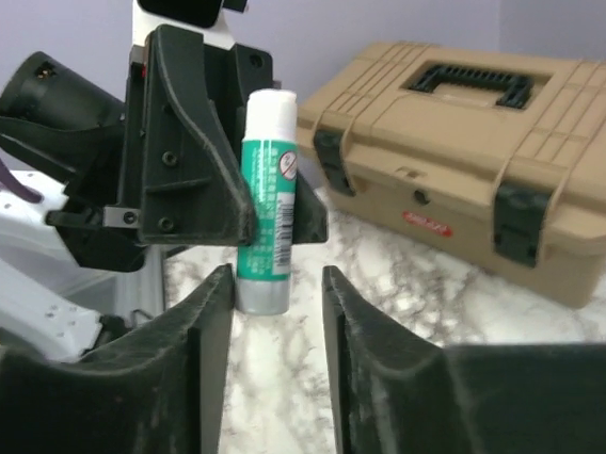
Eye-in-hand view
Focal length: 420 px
- end effector to the white cap located at (272, 108) axial: 3.8 cm
- left/right shift for the glue stick located at (268, 158): 0.4 cm to the left
- TCP approach distance the glue stick located at (268, 158): 2.4 cm
